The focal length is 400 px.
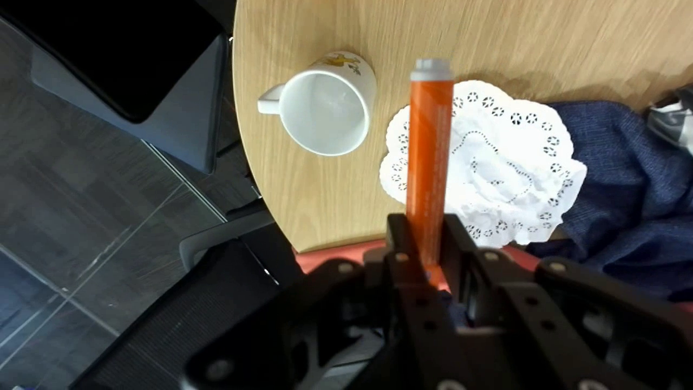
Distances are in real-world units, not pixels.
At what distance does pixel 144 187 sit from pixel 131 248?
0.62 metres

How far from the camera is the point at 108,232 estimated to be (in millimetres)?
2442

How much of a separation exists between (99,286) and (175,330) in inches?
97.54

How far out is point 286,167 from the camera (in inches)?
22.53

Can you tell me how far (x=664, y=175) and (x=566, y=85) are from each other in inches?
5.35

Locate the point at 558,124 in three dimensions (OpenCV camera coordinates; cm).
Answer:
(21.1, -7.2, 40.2)

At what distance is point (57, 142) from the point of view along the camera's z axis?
2.04 meters

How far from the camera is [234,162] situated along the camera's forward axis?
176.5cm

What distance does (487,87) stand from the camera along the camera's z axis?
16.47 inches

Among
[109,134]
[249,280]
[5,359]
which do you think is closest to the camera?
[249,280]

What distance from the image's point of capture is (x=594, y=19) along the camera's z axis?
1.213ft

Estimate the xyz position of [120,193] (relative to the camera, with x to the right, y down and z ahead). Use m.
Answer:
(-1.246, -0.014, 2.164)

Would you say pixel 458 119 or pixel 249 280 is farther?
pixel 249 280

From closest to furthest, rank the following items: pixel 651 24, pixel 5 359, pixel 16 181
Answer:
1. pixel 651 24
2. pixel 16 181
3. pixel 5 359

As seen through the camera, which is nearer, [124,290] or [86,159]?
[86,159]

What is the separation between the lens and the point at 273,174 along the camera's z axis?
586 mm

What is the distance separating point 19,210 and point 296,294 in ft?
10.66

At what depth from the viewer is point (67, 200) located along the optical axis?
2.35m

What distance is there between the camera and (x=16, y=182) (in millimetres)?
2381

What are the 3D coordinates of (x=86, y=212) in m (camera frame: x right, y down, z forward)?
(-1.568, 0.098, 2.376)

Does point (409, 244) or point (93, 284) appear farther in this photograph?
point (93, 284)

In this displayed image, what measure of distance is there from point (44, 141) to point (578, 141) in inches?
96.68

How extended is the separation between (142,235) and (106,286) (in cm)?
88.3
